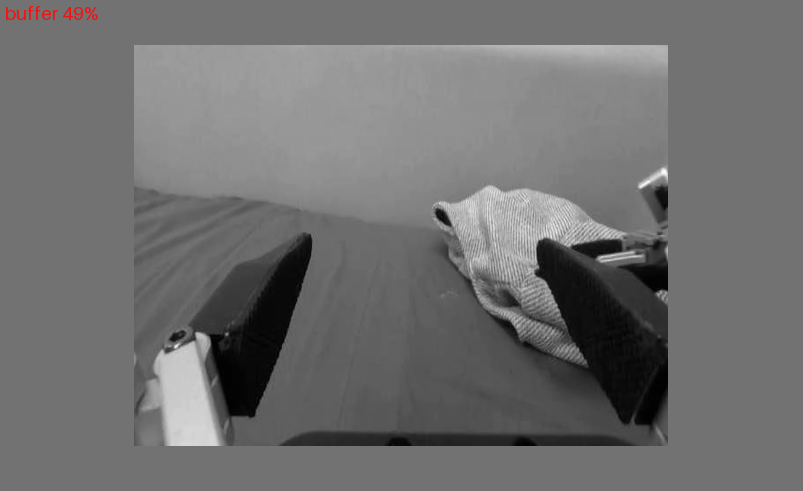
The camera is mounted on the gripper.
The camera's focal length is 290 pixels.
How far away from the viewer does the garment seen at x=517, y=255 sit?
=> 0.456 meters
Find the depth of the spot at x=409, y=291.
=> 0.497 meters
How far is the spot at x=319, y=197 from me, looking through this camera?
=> 0.789 meters
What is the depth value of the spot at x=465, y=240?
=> 0.507 meters
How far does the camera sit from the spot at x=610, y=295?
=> 0.088 meters
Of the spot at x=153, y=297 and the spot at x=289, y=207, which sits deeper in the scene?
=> the spot at x=289, y=207
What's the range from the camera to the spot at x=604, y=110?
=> 0.666 meters
